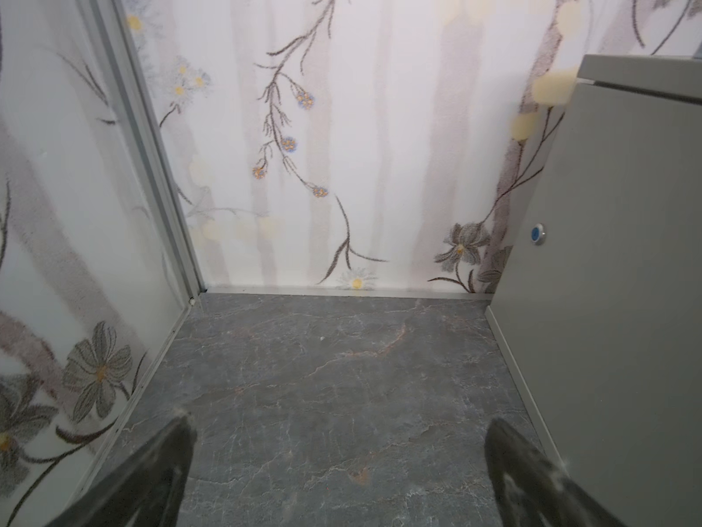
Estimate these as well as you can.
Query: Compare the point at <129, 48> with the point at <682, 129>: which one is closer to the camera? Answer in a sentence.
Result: Between the point at <129, 48> and the point at <682, 129>, the lens is nearest to the point at <682, 129>.
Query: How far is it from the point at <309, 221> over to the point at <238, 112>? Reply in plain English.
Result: Straight-line distance, the point at <309, 221> to the point at <238, 112>: 18.8 cm.
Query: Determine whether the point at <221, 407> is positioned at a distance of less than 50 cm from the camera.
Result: Yep
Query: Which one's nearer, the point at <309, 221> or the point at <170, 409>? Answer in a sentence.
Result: Comparing the point at <309, 221> with the point at <170, 409>, the nearer to the camera is the point at <170, 409>.
